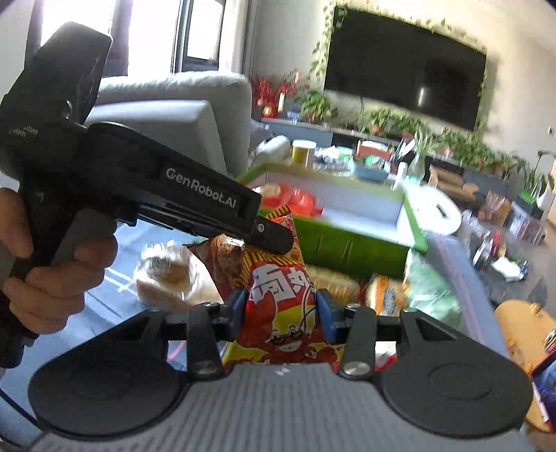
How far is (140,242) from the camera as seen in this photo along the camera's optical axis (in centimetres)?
31.3

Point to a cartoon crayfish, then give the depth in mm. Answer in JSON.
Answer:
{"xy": [281, 313], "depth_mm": 118}

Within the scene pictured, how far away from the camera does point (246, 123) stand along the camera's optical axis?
1.875 feet

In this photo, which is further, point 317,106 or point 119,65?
point 317,106

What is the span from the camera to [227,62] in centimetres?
178.6

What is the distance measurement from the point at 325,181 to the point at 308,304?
315mm

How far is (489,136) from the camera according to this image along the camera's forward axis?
6.077ft

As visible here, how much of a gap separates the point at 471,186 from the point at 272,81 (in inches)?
82.12

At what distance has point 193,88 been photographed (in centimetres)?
43.9

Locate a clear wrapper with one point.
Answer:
(166,274)

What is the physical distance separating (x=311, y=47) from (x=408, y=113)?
1.070 metres

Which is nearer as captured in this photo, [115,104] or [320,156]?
[115,104]

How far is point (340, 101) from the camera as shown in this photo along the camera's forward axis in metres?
2.113

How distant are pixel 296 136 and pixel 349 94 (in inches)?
25.12

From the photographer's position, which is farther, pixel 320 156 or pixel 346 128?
pixel 346 128

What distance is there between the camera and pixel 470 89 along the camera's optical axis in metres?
1.688

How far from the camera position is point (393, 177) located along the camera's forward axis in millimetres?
1047

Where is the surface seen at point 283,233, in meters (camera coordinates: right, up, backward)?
(0.001, -0.001, -0.124)

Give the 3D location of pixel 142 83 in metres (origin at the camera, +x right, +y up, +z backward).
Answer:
(-0.299, 0.317, -0.433)
